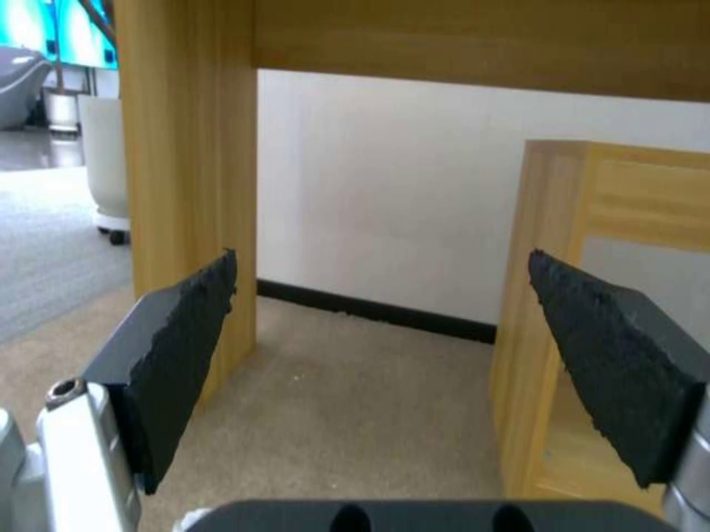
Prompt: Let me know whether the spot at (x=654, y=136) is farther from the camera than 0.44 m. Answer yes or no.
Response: yes

